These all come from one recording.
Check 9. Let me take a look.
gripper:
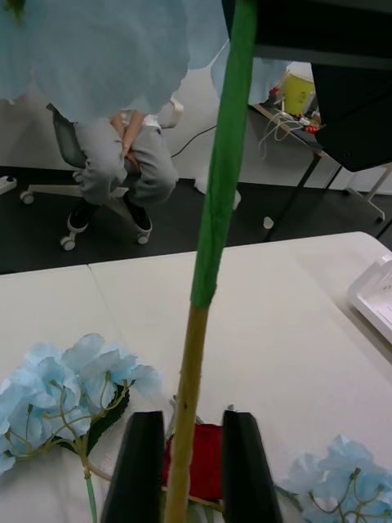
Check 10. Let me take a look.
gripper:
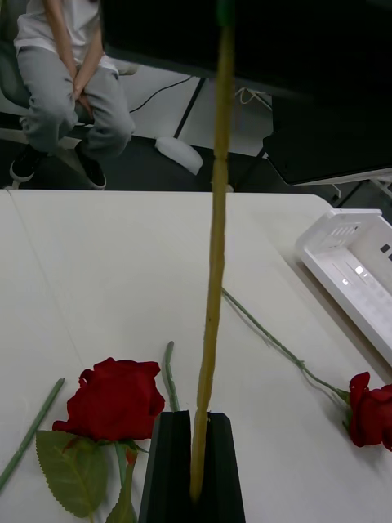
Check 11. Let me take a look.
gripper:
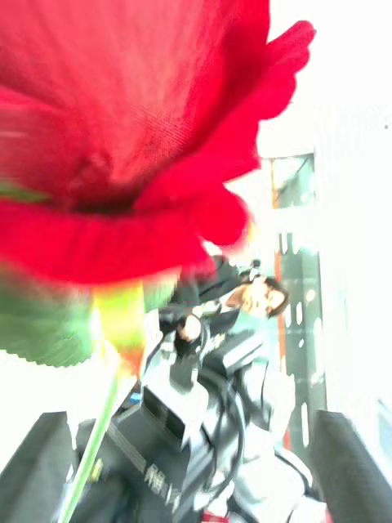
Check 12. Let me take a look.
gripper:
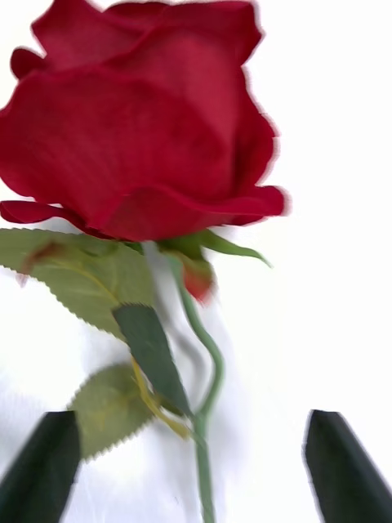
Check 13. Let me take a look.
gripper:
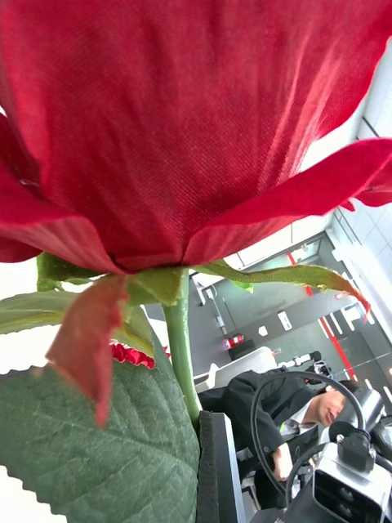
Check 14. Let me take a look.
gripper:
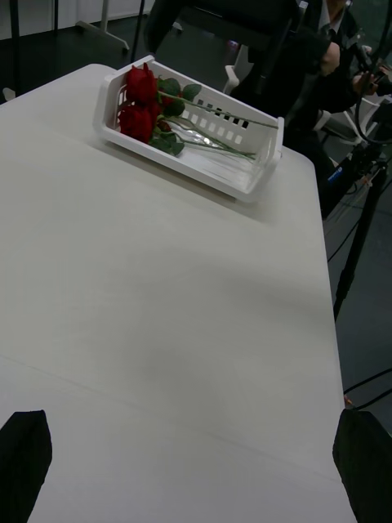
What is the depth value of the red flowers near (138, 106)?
approximately 67.1 cm
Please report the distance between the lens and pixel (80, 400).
approximately 32.7 cm
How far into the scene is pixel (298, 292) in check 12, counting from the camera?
approximately 15.3 cm
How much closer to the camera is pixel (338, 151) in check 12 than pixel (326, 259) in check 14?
50.1 cm
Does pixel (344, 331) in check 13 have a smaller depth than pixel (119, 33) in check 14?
no
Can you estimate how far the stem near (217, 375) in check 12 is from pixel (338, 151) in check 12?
approximately 12.0 cm
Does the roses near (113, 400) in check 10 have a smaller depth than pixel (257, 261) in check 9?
yes
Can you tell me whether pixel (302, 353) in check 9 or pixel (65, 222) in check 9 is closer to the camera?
pixel (302, 353) in check 9
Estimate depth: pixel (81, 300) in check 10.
approximately 36.0 cm
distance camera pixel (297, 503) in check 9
approximately 33.6 cm
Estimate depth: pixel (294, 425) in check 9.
approximately 40.6 cm
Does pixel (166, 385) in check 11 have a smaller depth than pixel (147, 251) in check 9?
yes
